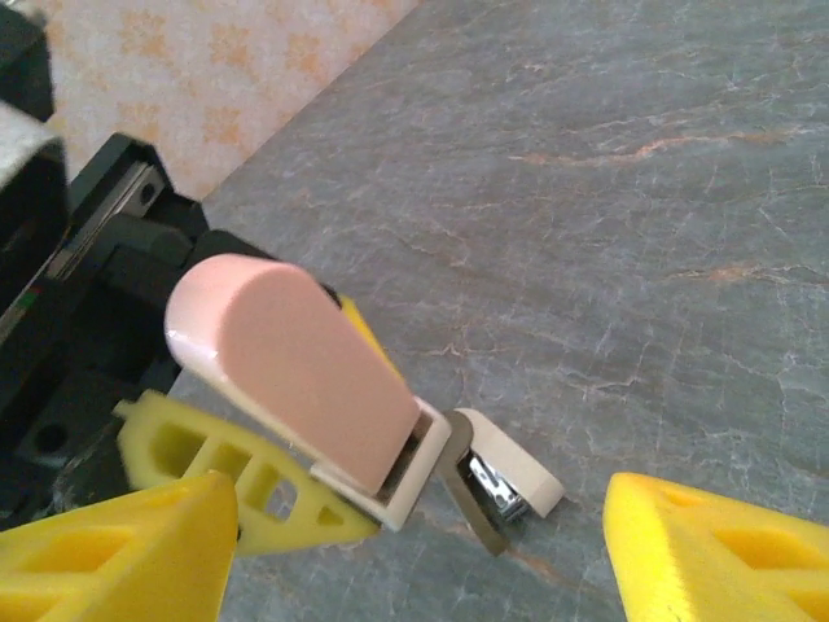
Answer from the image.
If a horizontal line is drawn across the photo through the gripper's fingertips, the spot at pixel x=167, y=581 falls below it.
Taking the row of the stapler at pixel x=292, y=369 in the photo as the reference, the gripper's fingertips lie below it.
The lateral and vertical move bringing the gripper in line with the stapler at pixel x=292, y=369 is 22 mm left and 25 mm up.
